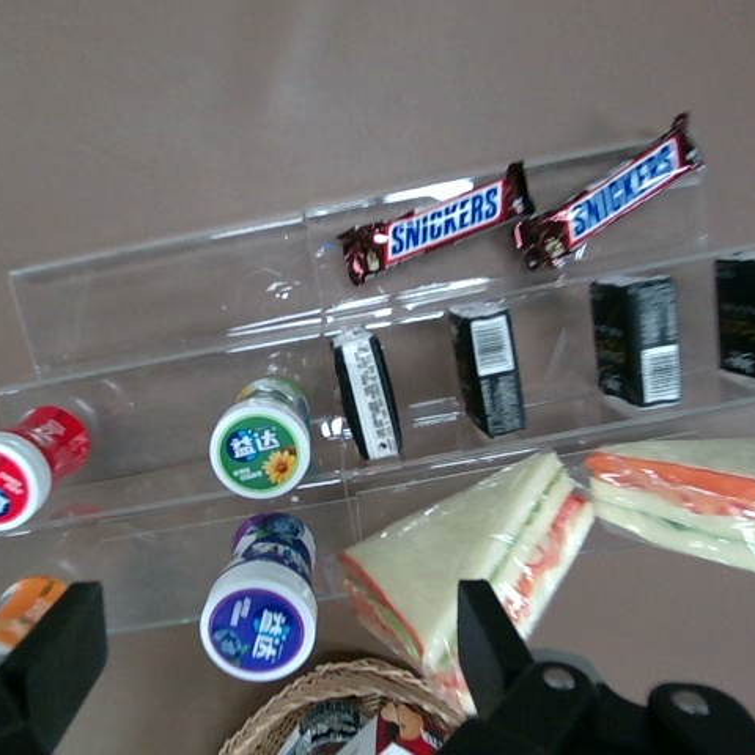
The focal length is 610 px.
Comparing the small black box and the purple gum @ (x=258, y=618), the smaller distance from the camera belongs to the purple gum.
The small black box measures 3 centimeters across.
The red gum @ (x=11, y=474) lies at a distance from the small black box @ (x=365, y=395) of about 20 centimeters.
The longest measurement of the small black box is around 8 centimeters.
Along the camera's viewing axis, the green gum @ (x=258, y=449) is 33 centimeters out.
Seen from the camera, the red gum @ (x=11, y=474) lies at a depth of 34 centimeters.
